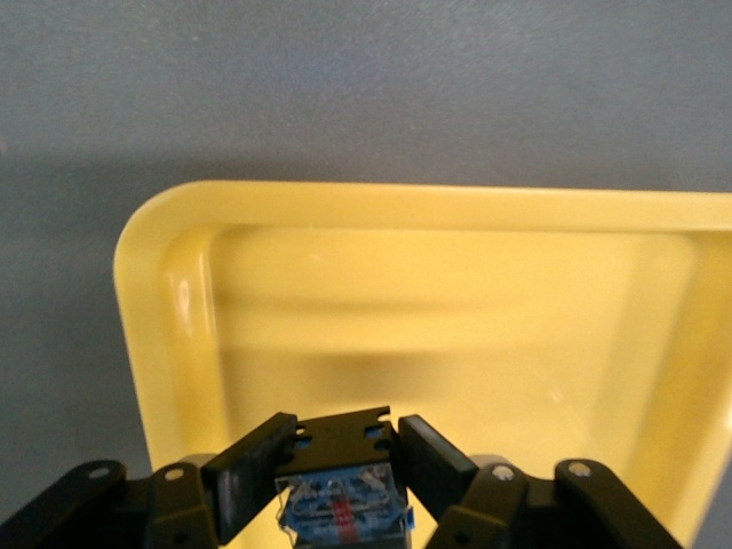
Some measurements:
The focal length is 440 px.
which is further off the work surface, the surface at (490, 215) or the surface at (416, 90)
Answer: The surface at (490, 215)
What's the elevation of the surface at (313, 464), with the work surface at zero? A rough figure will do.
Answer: 9 centimeters
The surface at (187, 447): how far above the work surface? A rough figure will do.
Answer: 3 centimeters
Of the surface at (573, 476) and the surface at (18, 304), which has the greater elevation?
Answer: The surface at (573, 476)
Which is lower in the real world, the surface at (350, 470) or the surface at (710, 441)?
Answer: The surface at (710, 441)
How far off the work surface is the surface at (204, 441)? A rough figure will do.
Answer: 2 centimeters
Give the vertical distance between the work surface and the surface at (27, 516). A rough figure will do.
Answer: 11 centimeters
